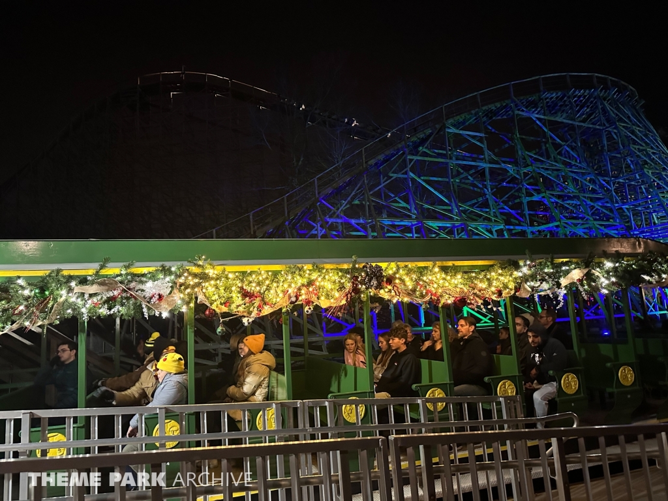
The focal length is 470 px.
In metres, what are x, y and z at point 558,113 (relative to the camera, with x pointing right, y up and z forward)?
(9.82, 6.01, 20.64)

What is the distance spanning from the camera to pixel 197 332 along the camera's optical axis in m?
15.4

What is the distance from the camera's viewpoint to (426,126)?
1839cm

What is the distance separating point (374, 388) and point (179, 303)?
2503mm

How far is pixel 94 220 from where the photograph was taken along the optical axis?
23.8m

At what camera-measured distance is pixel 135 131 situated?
23234 mm

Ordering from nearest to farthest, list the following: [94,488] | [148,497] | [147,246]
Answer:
[148,497] < [94,488] < [147,246]

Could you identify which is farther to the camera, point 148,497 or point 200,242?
point 200,242

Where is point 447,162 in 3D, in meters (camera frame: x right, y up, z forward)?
(4.32, 3.37, 17.98)

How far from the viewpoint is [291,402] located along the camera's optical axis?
4.32m

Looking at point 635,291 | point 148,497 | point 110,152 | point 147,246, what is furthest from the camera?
point 110,152

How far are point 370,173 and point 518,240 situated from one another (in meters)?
14.1

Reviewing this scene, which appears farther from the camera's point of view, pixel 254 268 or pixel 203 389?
pixel 203 389

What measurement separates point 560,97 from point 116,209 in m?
21.5

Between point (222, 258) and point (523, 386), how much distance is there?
13.9ft

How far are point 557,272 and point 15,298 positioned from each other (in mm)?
6149

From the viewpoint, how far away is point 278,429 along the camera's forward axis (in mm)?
3607

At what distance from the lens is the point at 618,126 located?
19438mm

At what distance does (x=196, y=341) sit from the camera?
14.3 m

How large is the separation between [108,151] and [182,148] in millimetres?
3916

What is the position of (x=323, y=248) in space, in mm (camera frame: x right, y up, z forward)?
(-117, 19, 5430)

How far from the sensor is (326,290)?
5.28 m

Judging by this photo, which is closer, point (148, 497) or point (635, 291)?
point (148, 497)
